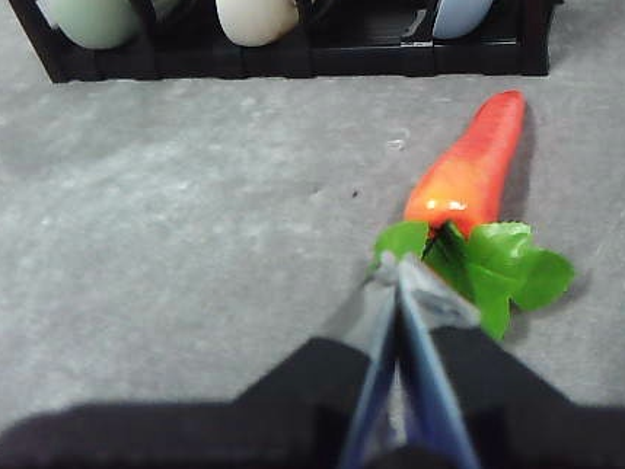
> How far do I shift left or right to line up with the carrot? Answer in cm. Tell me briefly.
Estimate: 2.7cm right.
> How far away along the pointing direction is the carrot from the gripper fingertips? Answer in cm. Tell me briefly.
Around 14.3cm forward.
